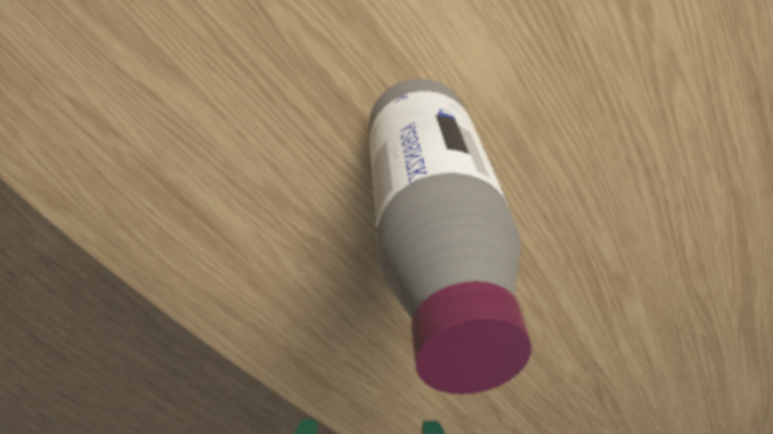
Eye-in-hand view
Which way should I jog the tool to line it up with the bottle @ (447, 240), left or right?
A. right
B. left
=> A
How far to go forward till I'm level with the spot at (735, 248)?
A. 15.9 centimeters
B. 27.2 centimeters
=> A
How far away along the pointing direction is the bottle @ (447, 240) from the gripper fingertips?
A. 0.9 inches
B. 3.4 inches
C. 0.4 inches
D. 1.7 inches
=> D
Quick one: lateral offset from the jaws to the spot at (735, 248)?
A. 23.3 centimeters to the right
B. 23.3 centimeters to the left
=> A
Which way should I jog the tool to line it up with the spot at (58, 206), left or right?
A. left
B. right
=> A
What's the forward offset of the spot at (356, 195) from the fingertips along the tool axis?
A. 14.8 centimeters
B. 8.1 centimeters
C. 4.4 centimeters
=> A
